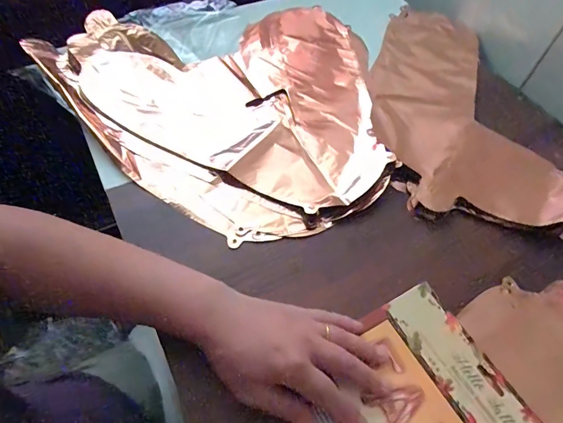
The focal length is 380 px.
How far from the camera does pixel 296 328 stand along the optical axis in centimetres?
30.0

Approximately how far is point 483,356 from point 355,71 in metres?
0.40

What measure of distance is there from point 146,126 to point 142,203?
0.11m

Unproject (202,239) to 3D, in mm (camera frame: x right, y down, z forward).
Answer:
(-81, 29, 386)

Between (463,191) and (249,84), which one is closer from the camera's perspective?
(463,191)

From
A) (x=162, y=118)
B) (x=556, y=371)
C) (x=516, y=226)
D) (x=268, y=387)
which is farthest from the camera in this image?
(x=162, y=118)

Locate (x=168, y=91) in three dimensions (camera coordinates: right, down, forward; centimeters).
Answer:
(-14.6, -15.4, 48.5)

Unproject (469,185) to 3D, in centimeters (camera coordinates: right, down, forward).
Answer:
(21.0, -2.9, 42.9)

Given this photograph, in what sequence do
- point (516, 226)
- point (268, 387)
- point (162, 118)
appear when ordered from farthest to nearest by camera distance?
point (162, 118), point (516, 226), point (268, 387)

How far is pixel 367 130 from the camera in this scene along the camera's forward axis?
0.45 metres

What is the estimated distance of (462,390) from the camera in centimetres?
32.0

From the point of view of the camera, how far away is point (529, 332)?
351 millimetres

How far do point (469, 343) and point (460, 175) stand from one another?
187 mm

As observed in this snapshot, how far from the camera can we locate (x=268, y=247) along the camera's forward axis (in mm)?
390

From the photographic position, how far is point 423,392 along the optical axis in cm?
31.9

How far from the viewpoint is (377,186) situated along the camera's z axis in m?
0.42

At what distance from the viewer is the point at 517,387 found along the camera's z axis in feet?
1.06

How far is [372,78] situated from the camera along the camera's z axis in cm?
55.4

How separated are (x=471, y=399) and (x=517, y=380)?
45mm

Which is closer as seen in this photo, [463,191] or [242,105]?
[463,191]

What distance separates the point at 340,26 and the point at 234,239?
415 millimetres

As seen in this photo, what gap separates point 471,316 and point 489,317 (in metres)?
0.02

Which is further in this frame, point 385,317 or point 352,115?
point 352,115
